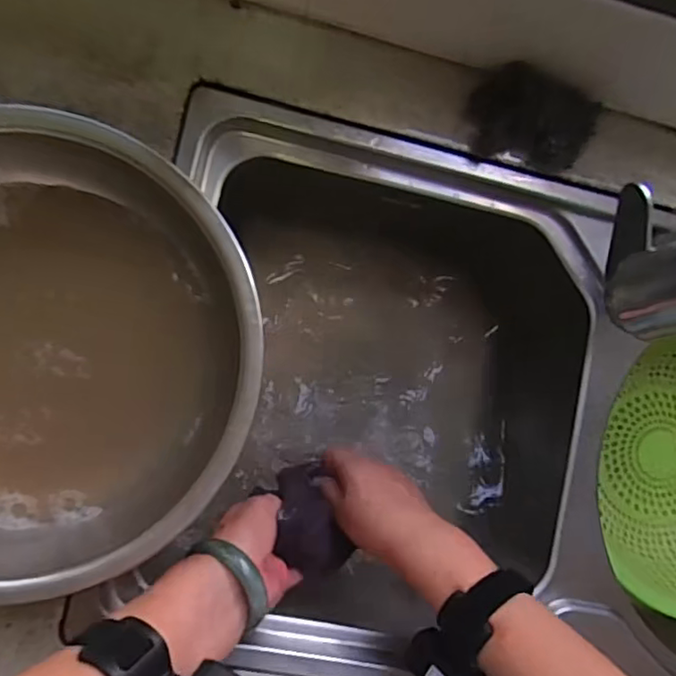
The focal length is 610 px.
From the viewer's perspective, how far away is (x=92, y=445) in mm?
426

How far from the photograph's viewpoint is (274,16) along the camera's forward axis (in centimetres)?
48.4

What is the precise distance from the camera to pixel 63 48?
46.3 centimetres

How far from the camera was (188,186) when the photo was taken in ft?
1.302

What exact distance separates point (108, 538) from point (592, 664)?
1.048ft

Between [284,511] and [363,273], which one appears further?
[363,273]

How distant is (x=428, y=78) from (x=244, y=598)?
0.420 meters

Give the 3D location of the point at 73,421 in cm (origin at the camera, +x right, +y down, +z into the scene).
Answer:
(-18.5, 5.8, 42.4)

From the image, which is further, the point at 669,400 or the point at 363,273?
the point at 669,400

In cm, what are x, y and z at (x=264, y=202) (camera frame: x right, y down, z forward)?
(-7.1, -13.0, 58.2)

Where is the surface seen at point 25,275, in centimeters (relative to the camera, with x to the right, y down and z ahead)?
(-21.9, -4.4, 42.5)

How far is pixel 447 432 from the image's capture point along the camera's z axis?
630mm

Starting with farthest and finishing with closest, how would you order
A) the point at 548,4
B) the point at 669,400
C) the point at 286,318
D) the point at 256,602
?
the point at 669,400, the point at 286,318, the point at 548,4, the point at 256,602

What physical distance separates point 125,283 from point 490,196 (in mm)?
307

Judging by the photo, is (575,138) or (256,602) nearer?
(256,602)

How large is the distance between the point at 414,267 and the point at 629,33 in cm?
27.1

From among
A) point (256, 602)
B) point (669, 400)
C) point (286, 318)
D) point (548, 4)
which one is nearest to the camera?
point (256, 602)

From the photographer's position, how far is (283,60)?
479mm

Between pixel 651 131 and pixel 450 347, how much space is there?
269mm

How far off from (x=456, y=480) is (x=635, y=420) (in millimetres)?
257

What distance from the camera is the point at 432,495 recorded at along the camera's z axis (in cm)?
60.6

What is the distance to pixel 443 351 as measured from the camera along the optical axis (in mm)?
642

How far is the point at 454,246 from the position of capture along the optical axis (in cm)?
62.8
